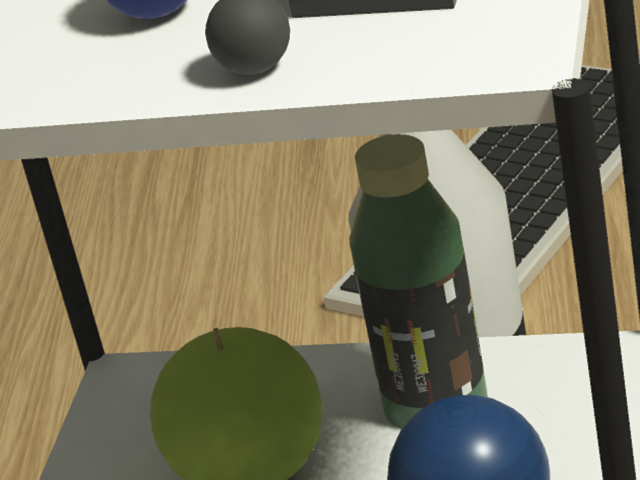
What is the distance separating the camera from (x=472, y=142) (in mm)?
1582

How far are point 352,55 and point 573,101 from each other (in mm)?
88

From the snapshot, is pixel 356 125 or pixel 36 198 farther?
pixel 36 198

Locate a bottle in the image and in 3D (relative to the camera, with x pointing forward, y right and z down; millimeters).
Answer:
(412,282), at (850, 40, 18)

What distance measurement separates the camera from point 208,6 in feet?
2.415

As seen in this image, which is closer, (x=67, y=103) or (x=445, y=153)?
(x=67, y=103)

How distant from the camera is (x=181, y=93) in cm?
68.2

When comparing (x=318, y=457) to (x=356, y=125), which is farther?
(x=318, y=457)

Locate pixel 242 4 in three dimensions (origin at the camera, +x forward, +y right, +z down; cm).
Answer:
(66.7, -2.6, -7.9)

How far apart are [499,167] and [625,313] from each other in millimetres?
209

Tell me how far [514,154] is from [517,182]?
0.042 meters

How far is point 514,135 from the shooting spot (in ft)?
5.163

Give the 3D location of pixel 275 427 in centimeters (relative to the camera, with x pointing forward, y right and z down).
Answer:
(84.3, -1.9, 8.0)

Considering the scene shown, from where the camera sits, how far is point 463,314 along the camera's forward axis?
0.871 meters

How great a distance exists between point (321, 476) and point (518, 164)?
2.264 ft

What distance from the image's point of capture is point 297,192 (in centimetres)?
159.3

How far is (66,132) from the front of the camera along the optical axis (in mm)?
680

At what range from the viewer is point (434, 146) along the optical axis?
1061 mm
